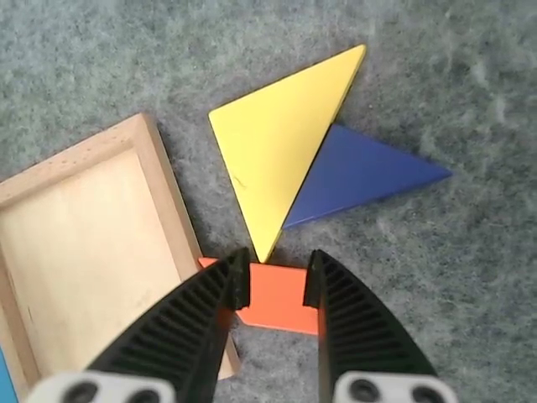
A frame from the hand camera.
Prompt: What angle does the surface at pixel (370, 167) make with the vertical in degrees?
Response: 87°

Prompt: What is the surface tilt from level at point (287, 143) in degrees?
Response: 1°

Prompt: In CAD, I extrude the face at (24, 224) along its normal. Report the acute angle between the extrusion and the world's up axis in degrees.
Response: 2°

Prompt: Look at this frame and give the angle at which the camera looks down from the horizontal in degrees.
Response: 74°

